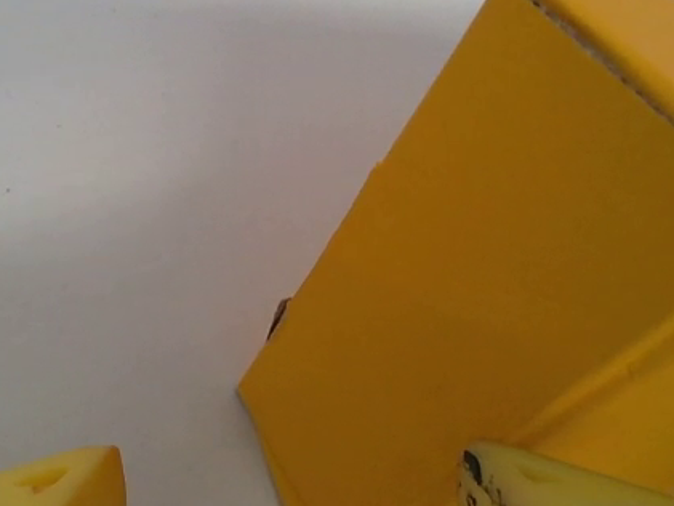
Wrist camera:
the spot at pixel (50, 117)/the spot at pixel (71, 474) closer to camera = the spot at pixel (71, 474)
camera depth of the spot at pixel (586, 405) = 82 mm
depth of the spot at pixel (165, 405) = 130 mm
the spot at pixel (88, 385) depth from viewpoint = 123 mm
the spot at pixel (173, 375) distance from viewpoint = 133 mm
true distance the spot at pixel (586, 405) to the spot at pixel (173, 375) = 84 mm
